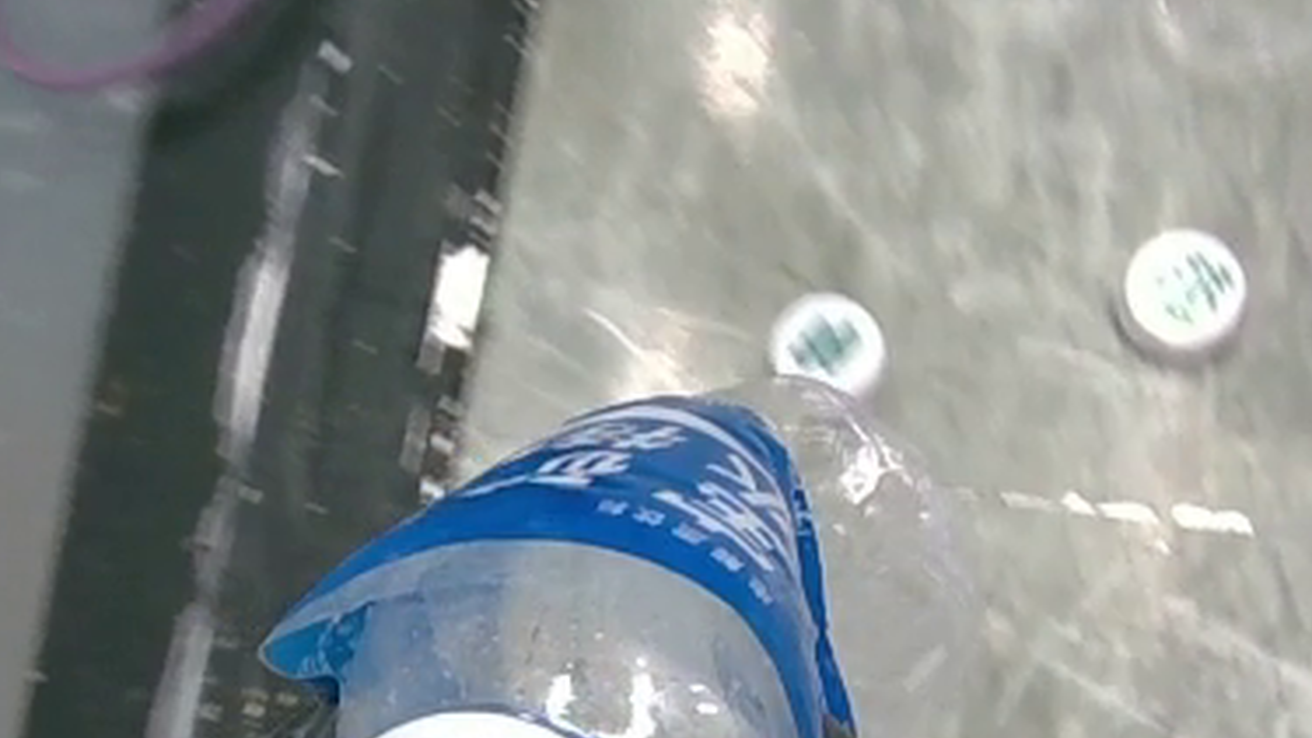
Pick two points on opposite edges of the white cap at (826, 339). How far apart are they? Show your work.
Actual size ≈ 3.0 cm
Edge pixels: (777, 325), (885, 357)
Size in pixels = √((885 − 777)² + (357 − 325)²) = 113 px
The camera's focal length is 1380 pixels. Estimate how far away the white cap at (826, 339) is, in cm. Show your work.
Depth = focal length × actual size / size in pixels = 1380 × 3.0 / 113 = 36.6 cm
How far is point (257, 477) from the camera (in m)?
0.404
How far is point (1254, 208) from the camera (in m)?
0.358
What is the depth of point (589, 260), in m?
0.396
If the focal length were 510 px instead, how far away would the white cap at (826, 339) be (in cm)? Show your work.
Depth = focal length × actual size / size in pixels = 510 × 3.0 / 113 = 13.5 cm
